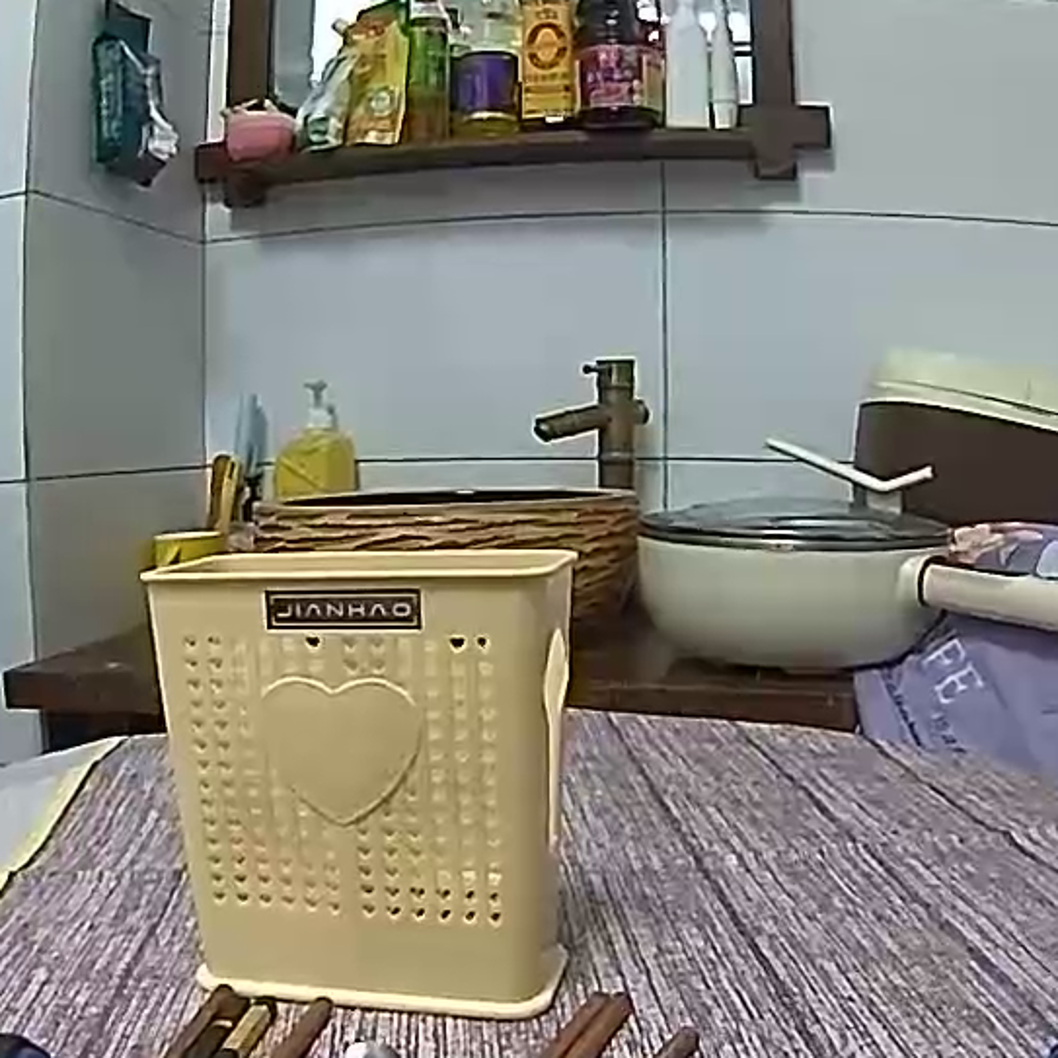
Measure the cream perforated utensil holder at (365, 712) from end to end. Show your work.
Real size ≈ 13.5 cm
Opposite edges: (172, 772), (554, 784)
Apparent size = sqrt((554 - 172)^2 + (784 - 772)^2) = 382 px
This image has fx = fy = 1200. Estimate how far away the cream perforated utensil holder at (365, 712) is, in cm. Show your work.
Distance from the camera = focal length * real size / apparent size = 1200 * 13.5 / 382 = 42.4 cm
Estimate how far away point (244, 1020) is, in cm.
39.6
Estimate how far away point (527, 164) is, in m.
1.335
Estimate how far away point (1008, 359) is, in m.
1.304
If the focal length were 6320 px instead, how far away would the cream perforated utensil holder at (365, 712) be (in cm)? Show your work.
Distance from the camera = focal length * real size / apparent size = 6320 * 13.5 / 382 = 223.4 cm
